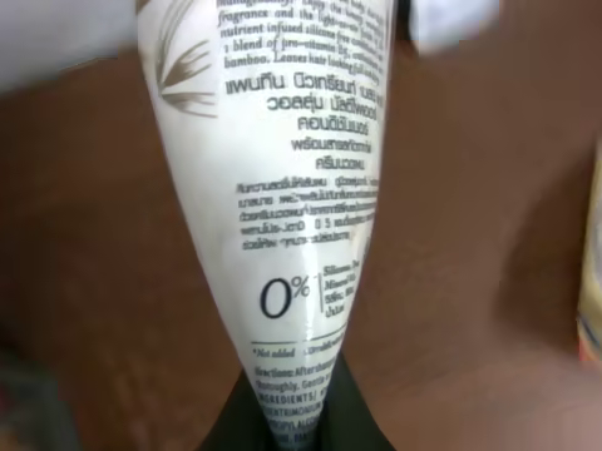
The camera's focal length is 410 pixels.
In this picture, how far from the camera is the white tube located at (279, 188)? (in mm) 62 millimeters
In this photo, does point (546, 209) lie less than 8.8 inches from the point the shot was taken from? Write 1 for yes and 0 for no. 0
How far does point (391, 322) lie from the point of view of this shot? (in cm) 34.8 centimeters
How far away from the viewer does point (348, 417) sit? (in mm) 66 millimeters
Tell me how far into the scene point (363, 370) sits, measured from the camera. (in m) 0.342 meters
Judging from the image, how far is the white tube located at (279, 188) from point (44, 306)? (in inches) 15.9 inches
